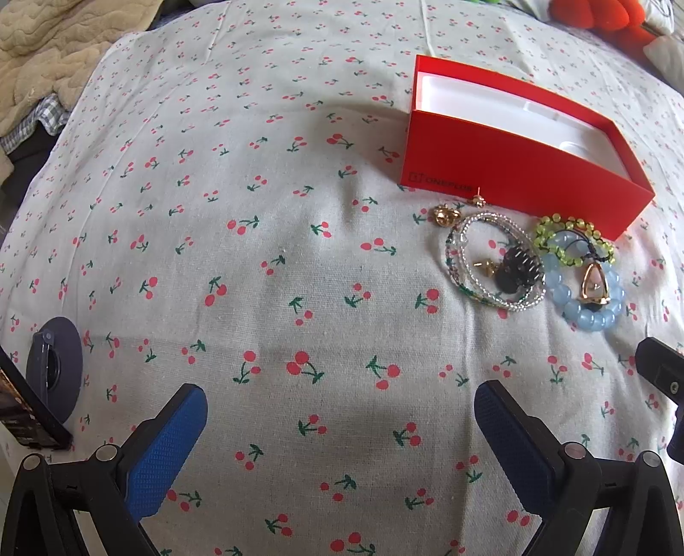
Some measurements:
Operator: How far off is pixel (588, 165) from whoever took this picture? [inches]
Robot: 5 in
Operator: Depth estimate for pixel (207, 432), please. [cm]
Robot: 13 cm
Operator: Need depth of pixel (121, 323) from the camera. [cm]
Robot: 16 cm
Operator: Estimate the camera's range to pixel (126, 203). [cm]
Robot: 20 cm
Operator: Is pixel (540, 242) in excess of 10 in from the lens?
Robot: No
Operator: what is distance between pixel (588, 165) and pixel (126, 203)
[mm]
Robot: 327 mm
